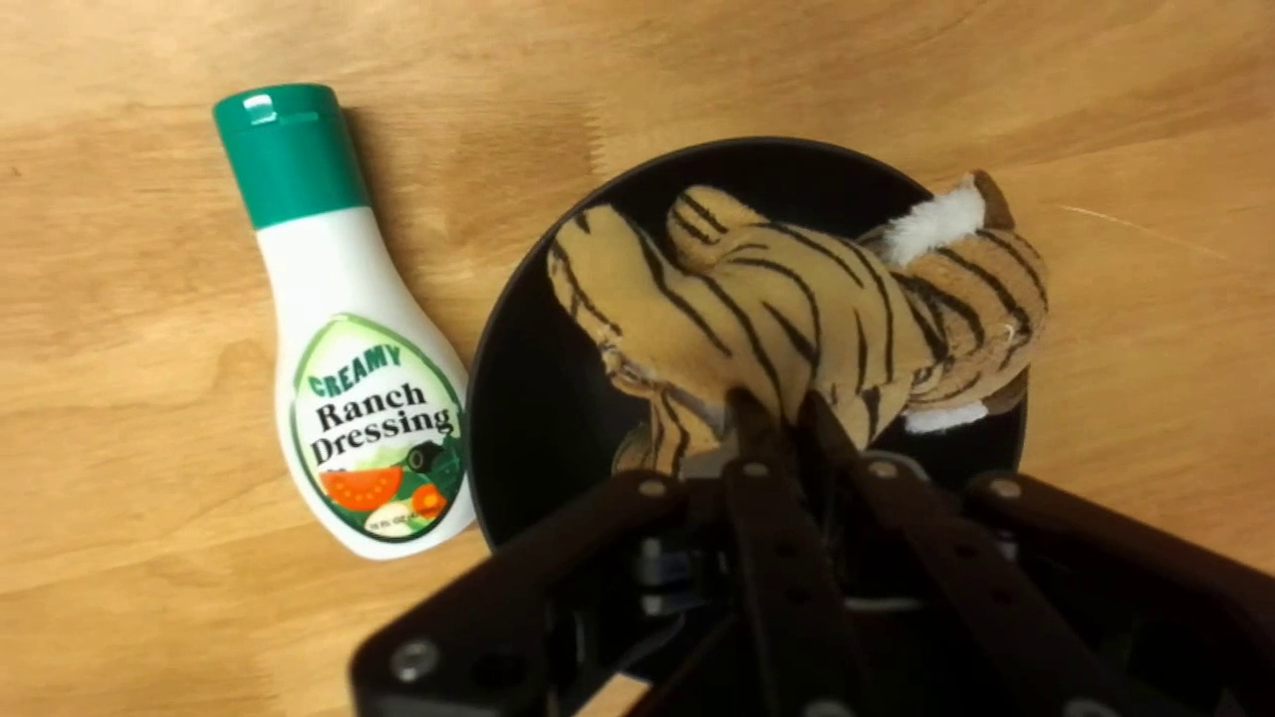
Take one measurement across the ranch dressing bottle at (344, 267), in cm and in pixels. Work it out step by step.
Actual size ≈ 14.5 cm
Endpoints: (307, 83), (403, 557)
Size in pixels = √((403 - 307)² + (557 - 83)²) = 484 px
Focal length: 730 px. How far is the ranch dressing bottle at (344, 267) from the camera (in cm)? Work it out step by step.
Depth = focal length · actual size / size in pixels = 730 · 14.5 / 484 = 21.9 cm
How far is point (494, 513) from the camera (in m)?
0.212
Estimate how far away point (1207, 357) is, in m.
0.306
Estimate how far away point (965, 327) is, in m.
0.184
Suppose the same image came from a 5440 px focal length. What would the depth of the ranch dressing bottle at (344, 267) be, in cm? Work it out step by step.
Depth = focal length · actual size / size in pixels = 5440 · 14.5 / 484 = 163.0 cm
